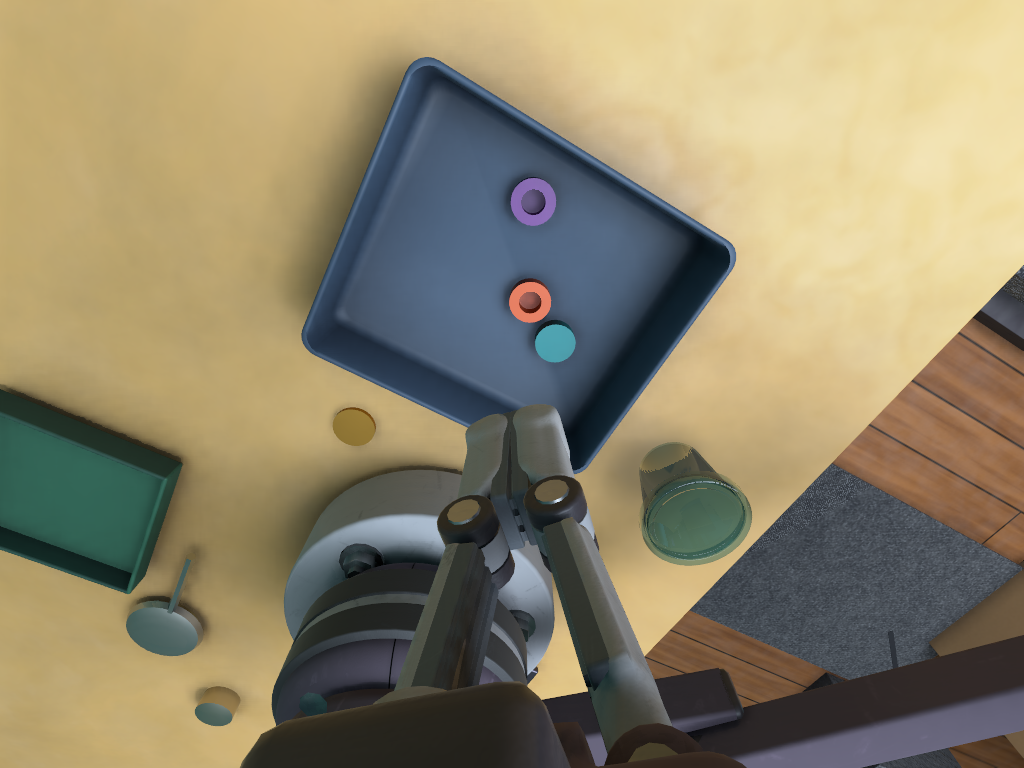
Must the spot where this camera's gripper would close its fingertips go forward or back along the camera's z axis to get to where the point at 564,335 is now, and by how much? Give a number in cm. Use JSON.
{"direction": "forward", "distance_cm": 15.5}

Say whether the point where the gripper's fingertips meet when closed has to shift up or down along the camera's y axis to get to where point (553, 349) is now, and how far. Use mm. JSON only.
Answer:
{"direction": "up", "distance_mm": 39}

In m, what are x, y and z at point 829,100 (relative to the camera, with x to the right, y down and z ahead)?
(0.151, -0.135, 0.250)

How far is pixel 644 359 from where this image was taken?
0.270 m

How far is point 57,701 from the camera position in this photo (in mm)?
443

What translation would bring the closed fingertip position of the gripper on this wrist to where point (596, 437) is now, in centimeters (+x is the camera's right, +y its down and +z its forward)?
(4.4, 0.8, 15.3)

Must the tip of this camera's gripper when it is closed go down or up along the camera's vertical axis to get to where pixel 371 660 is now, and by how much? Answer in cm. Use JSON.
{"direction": "down", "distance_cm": 10.6}

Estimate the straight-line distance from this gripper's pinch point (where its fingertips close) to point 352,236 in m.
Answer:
0.161

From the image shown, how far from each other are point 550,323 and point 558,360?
2.1 cm

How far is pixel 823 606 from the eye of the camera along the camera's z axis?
156.4cm

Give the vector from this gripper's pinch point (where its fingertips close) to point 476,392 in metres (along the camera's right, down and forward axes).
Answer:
(-0.022, -0.016, 0.175)

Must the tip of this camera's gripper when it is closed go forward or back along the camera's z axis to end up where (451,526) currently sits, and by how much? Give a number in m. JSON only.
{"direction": "back", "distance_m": 0.027}

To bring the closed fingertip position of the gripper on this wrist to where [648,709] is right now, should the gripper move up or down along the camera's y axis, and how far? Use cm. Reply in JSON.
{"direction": "down", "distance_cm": 2.0}

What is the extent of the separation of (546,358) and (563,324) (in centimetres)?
2.1

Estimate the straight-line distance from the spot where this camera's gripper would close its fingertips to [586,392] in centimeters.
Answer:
18.6

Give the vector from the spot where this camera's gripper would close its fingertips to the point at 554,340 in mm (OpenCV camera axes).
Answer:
(22, -44, 157)

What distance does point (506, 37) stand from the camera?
240 millimetres

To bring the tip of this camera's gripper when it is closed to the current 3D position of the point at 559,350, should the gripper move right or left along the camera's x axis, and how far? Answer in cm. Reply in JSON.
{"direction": "right", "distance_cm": 2.4}

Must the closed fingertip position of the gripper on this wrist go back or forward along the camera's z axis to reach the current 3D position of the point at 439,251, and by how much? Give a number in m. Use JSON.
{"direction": "forward", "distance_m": 0.146}

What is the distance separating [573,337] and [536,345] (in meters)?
0.020
